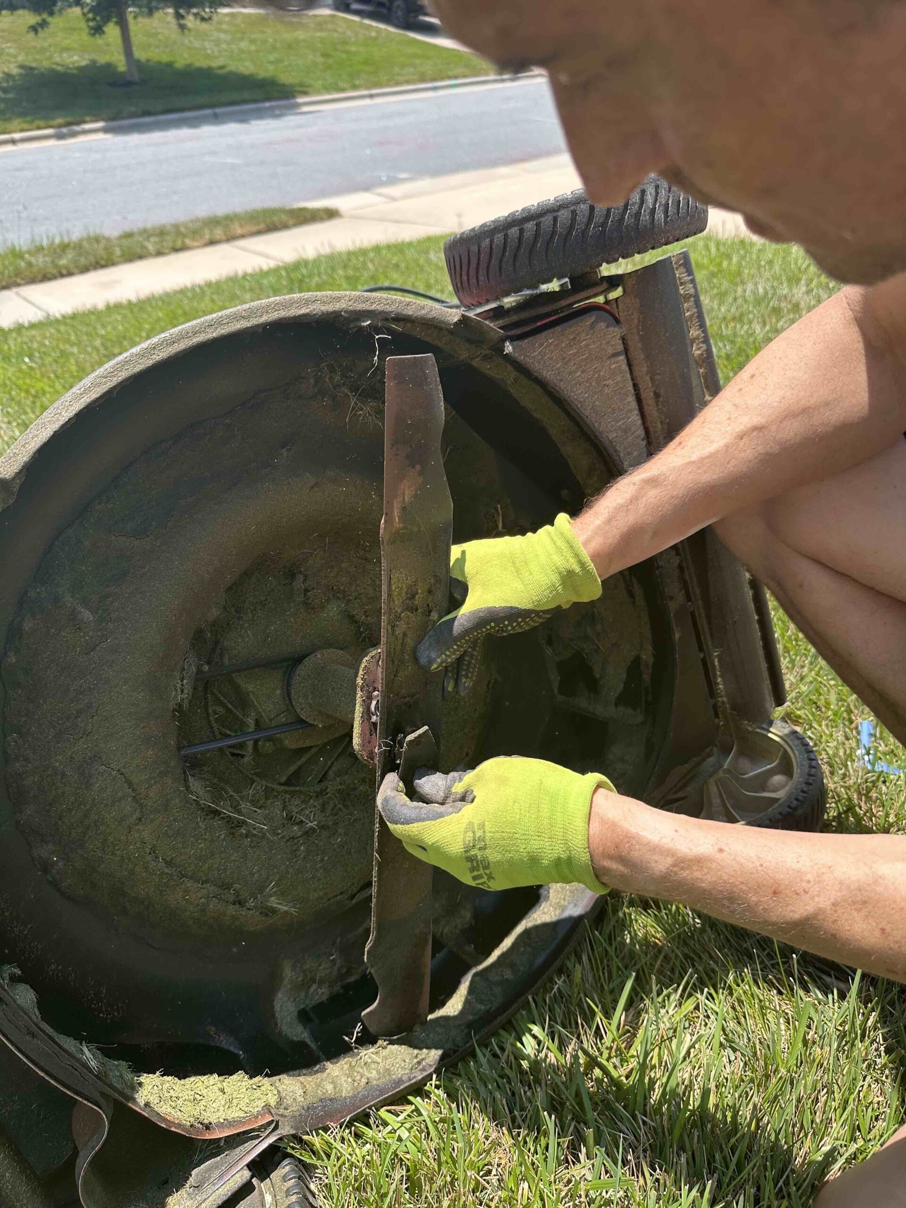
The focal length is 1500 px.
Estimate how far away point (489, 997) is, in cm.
133.8
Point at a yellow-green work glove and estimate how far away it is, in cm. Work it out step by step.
Pixel: (499, 823)
Edge pixels: (381, 811), (586, 830)
Size in the image = √((586 − 381)² + (830 − 811)²) = 206 px
Actual size ≈ 16.0 cm
Distance = focal length × actual size / size in the image = 1500 × 16.0 / 206 = 116.5 cm
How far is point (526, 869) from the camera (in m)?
1.16
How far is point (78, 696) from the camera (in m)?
1.17
